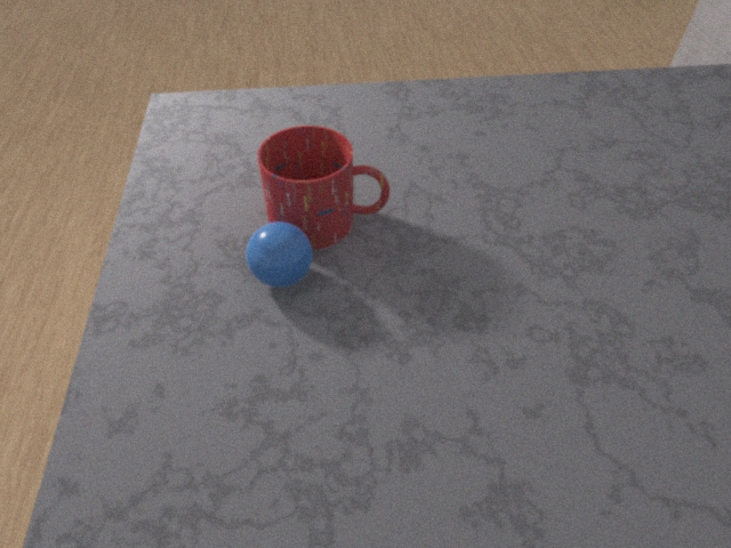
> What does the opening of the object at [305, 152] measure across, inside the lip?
About 9.5 cm
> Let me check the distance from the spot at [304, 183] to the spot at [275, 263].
About 8.4 cm
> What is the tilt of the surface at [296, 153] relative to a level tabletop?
About 90°
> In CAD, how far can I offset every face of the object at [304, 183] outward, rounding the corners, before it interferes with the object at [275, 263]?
About 1.0 cm
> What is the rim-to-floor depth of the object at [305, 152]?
About 9.0 cm
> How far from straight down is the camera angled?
About 42°
